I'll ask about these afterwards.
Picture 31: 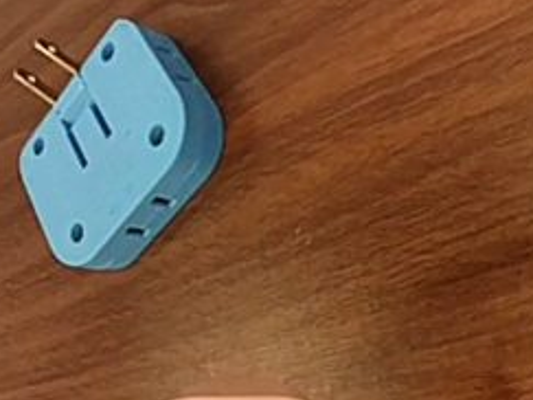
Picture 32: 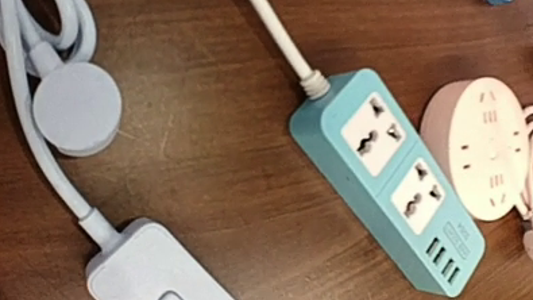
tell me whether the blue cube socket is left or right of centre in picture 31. Left.
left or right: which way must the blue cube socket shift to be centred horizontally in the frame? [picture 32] Left.
